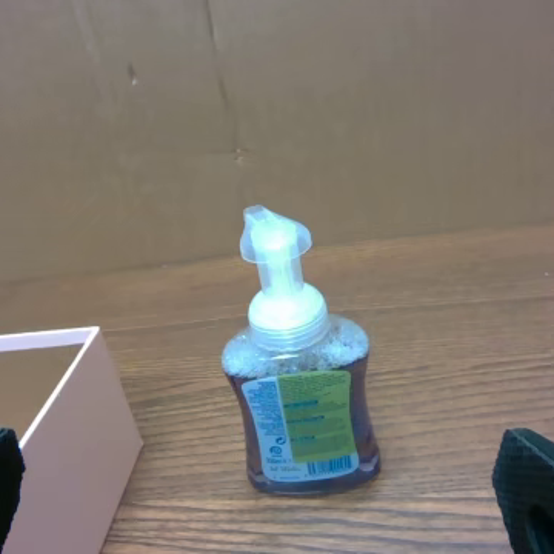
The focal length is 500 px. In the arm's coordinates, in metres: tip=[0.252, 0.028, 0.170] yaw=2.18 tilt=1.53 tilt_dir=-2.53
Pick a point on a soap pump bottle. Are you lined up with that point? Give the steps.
Soap pump bottle: pixel (299, 385)
Going straight down, the gripper lands: below the picture
Gap right in the picture ≈ 0.008 m
Gap up in the picture ≈ 0.141 m
Picture right, in the arm's axes = (cos(yaw), sin(yaw)) = (cos(2.18), sin(2.18)) = (-0.572, 0.820)
Picture up, in the arm's axes = (-sin(yaw), cos(yaw)) = (-0.820, -0.572)
Move = gap right × picture right + gap up × picture up = 0.008 × (-0.572, 0.820) + 0.141 × (-0.820, -0.572) = (-0.120, -0.074) m
Goal = tip + move = (0.252, 0.028) + (-0.120, -0.074) = (0.132, -0.046) m
Distance to move = √((-0.120)² + (-0.074)²) = 0.141 m
Lined up (within 0.02 m)? 0.141 ≥ 0.02, so no
